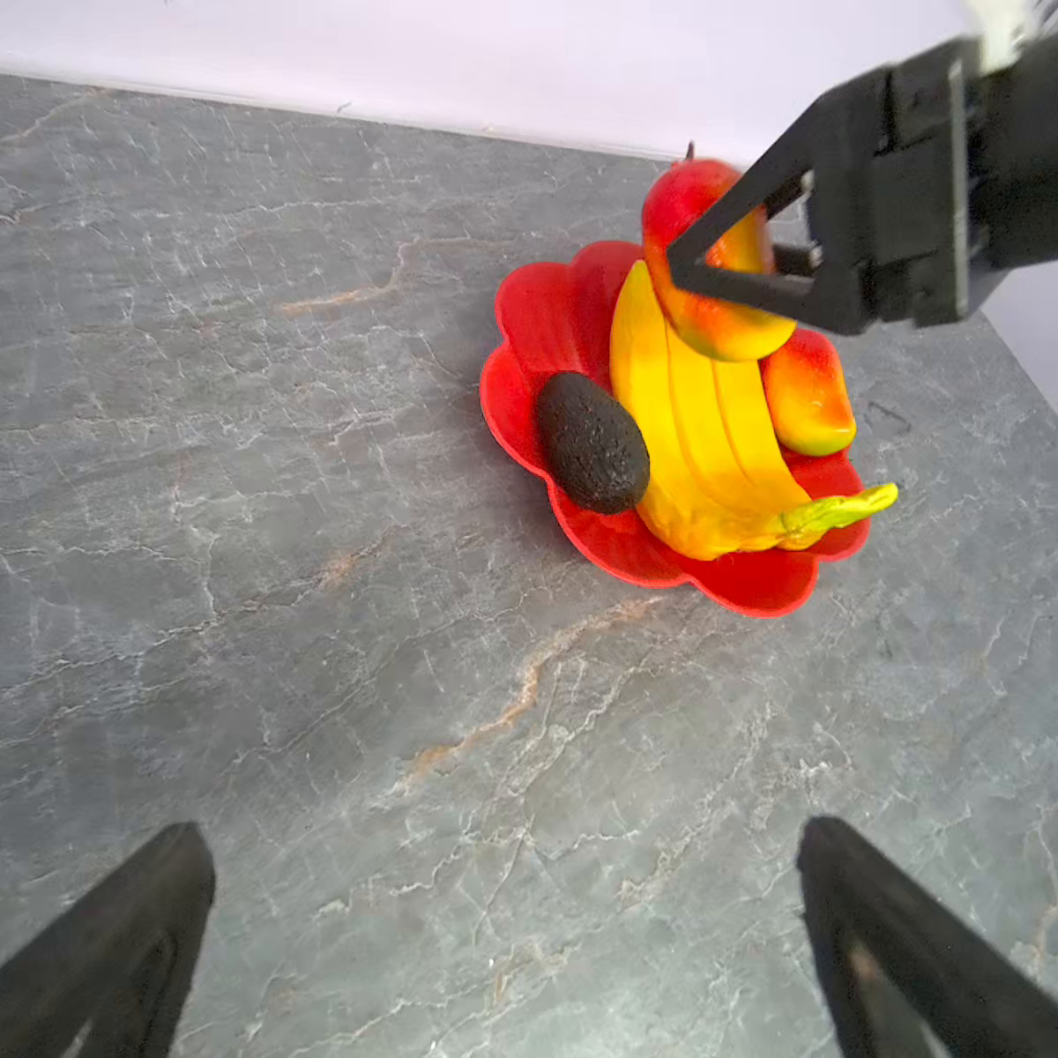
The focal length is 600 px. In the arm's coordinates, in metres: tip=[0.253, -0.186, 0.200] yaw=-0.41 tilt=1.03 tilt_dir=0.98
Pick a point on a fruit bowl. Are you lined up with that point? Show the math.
Fruit bowl: pixel (761, 587)
Going straight down, the gripper lands at: (353, 891)
Offset right in the picture ~ 0.198 m
Offset up in the picture ~ 0.132 m
Picture right, in the arm's axes = (cos(yaw), sin(yaw)) = (cos(-0.41), sin(-0.41)) = (0.917, -0.399)
Picture up, in the arm's axes = (-sin(yaw), cos(yaw)) = (0.399, 0.917)
Move = offset right * picture right + offset up * picture up = 0.198 * (0.917, -0.399) + 0.132 * (0.399, 0.917) = (0.234, 0.042) m
New position = tip + move = (0.253, -0.186) + (0.234, 0.042) = (0.487, -0.144) m
Distance to move = sqrt(0.234**2 + 0.042**2) = 0.238 m
Lined up (within 0.02 m)? 0.238 >= 0.02, so no
